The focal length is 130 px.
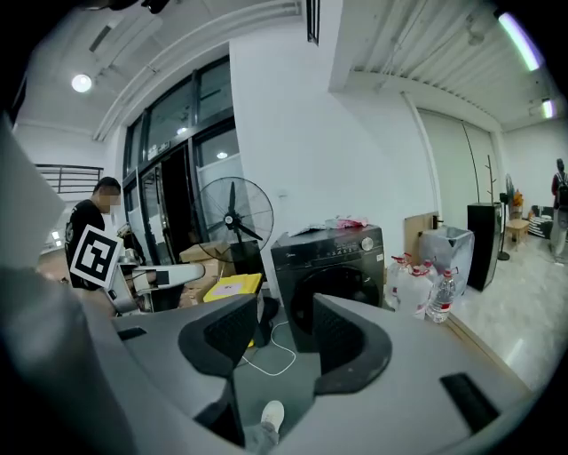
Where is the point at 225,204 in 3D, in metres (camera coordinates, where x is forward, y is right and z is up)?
(1.121, -0.531, 0.216)

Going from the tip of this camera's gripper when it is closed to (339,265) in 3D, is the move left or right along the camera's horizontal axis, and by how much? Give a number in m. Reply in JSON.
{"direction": "right", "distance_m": 0.271}

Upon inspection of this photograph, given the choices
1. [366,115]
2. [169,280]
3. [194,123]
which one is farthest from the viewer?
[194,123]

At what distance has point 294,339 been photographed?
0.739 m

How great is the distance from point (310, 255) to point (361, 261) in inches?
10.34

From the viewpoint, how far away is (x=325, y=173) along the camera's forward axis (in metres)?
1.247

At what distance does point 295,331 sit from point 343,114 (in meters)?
2.006

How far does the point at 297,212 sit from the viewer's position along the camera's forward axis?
134.1 centimetres

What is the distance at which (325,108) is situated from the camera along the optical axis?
1128 mm

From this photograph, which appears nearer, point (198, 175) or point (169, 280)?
point (169, 280)

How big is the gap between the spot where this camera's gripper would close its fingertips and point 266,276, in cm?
142.9

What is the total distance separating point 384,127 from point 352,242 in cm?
151.3

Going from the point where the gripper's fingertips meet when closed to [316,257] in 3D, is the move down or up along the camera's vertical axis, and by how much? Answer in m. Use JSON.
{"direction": "down", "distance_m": 0.083}

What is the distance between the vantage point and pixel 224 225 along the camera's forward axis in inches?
44.00

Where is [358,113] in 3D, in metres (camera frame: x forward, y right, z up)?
(1.091, 0.796, 1.274)

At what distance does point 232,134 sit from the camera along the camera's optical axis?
5.286 ft

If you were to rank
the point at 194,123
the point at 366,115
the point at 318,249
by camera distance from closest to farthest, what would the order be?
the point at 318,249 < the point at 366,115 < the point at 194,123

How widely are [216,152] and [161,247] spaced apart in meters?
1.898

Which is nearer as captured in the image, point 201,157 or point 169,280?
point 169,280

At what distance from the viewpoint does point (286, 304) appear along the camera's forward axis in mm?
708

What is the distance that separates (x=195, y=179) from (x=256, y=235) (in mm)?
1428

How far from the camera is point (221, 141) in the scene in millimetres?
1647

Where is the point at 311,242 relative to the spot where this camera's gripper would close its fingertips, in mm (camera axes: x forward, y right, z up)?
(522, 132, -9)

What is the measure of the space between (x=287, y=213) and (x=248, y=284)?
2.534ft

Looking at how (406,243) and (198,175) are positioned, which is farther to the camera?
(198,175)

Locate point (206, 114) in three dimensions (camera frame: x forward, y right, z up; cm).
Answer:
(156.6, -127.3, 184.5)

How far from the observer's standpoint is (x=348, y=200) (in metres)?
1.257
